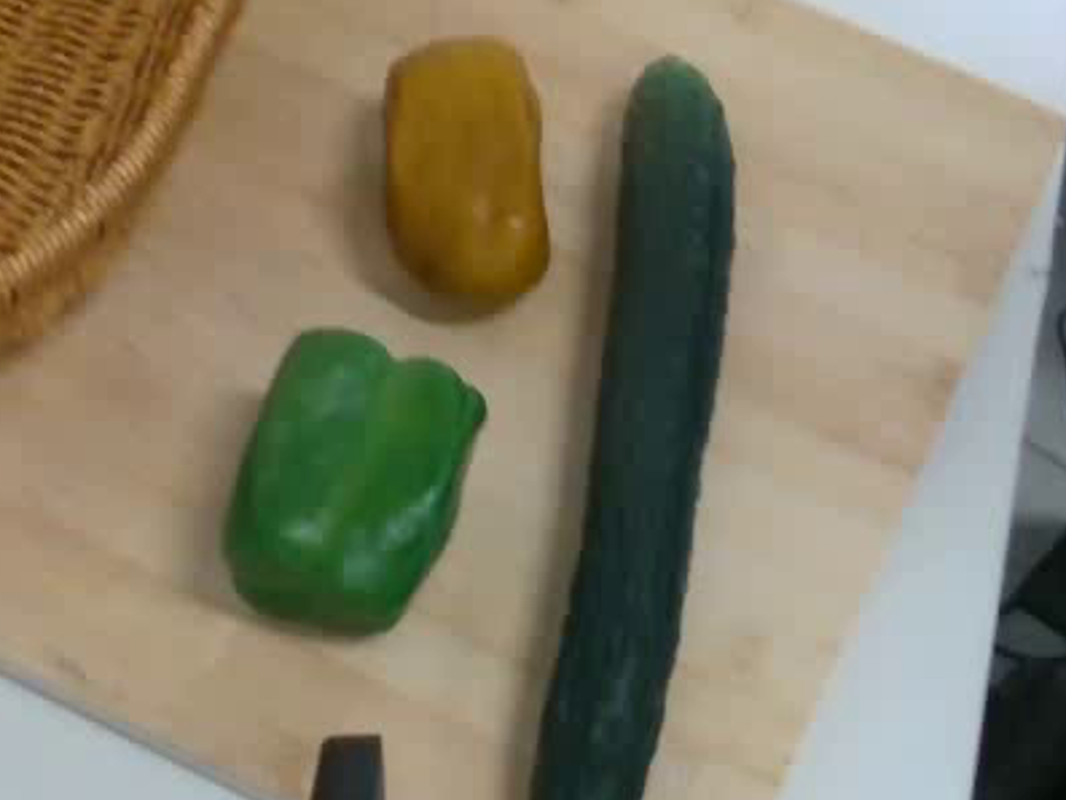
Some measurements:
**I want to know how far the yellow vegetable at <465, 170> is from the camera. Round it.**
Somewhere near 51 cm.

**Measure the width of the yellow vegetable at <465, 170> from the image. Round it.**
Somewhere near 5 cm.

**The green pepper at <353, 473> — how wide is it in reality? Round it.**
I'd estimate 6 cm.

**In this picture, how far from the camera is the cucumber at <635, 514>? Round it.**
It's about 48 cm away.

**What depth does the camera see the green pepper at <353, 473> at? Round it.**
Depth: 45 cm.

